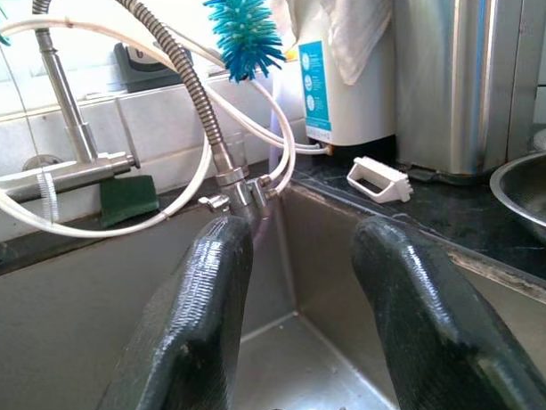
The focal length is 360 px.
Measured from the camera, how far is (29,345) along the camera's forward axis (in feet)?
1.247

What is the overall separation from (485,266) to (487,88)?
174 mm

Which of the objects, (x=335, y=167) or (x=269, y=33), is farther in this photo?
(x=335, y=167)

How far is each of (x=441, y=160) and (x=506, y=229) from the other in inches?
4.35

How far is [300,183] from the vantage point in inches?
16.59

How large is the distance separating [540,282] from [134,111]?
41.6cm

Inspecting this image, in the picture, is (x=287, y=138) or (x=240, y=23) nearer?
(x=240, y=23)

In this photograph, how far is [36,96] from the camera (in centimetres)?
37.6

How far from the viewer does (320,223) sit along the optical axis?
0.395 m

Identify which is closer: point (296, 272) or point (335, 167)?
point (335, 167)

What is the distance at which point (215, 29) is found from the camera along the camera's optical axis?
305 millimetres

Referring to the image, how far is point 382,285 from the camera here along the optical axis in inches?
3.18

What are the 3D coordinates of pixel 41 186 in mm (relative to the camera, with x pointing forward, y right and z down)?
(339, -221, -17)

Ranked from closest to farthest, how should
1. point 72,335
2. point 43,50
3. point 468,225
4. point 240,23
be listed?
point 468,225 < point 240,23 < point 43,50 < point 72,335

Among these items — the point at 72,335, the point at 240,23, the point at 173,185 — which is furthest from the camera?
the point at 173,185

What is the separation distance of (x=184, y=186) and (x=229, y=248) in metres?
0.414

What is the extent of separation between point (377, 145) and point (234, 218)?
1.228 feet

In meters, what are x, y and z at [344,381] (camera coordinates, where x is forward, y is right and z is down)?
(0.427, 0.087, 0.216)

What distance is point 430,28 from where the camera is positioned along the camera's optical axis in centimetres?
31.6

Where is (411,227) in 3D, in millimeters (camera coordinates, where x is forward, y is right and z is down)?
(287, 113, 19)

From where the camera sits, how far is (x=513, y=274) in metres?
0.218

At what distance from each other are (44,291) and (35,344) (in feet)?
0.207

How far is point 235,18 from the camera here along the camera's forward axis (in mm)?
307
